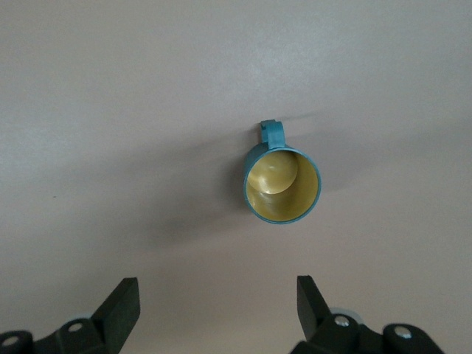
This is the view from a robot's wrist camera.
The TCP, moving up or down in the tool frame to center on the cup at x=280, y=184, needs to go 1 inch up.
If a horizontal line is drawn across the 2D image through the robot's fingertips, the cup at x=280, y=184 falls above it.
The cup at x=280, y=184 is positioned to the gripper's right.
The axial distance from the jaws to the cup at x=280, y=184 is 9 inches.
